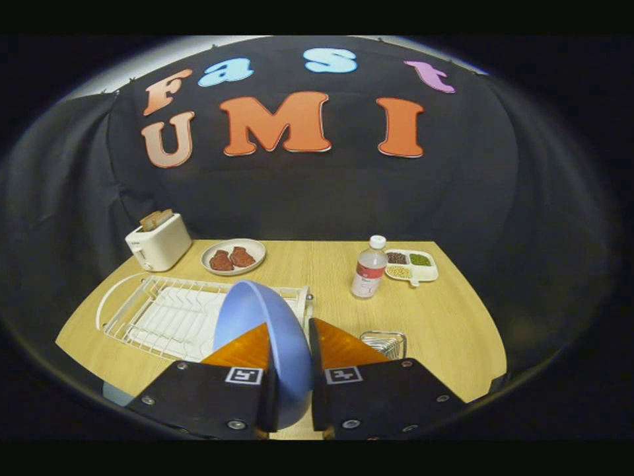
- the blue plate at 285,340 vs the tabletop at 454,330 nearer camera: the blue plate
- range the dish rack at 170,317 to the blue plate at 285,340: 44 cm
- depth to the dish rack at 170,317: 37 cm
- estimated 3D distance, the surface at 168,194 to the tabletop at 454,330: 106 cm
